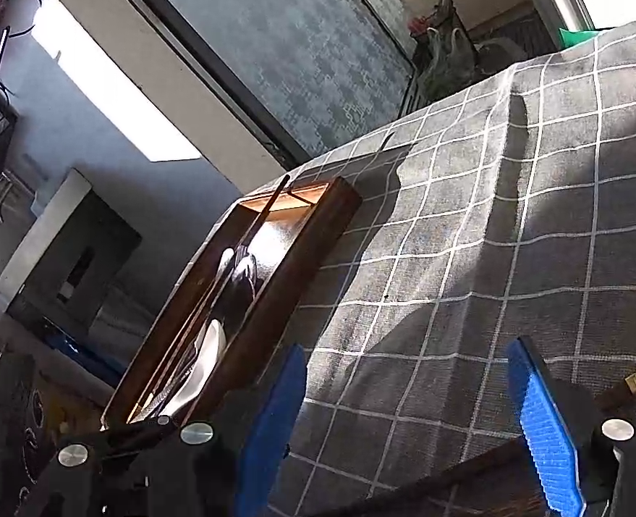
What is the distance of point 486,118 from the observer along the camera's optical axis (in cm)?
27.7

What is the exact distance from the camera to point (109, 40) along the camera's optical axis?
668 mm

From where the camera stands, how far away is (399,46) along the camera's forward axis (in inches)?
64.88

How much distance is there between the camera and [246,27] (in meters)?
1.012

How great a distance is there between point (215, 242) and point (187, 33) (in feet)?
2.118

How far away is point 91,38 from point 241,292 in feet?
2.064

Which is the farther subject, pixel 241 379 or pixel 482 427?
pixel 241 379

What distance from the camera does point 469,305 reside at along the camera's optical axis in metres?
0.201

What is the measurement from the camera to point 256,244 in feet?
1.342

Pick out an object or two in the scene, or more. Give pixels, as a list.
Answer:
- tray (292, 212)

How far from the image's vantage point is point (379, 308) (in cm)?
24.9

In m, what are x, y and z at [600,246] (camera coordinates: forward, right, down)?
(0.165, 0.122, -0.004)

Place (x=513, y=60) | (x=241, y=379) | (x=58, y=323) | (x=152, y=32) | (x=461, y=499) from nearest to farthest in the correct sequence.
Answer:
(x=461, y=499) < (x=241, y=379) < (x=152, y=32) < (x=58, y=323) < (x=513, y=60)

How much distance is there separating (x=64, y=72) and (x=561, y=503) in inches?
37.46

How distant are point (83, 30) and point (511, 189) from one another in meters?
0.758

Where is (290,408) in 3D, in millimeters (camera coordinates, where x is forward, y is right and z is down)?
(109, -8, 38)

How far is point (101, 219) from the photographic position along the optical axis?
3.302ft

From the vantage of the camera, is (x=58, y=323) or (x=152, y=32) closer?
(x=152, y=32)
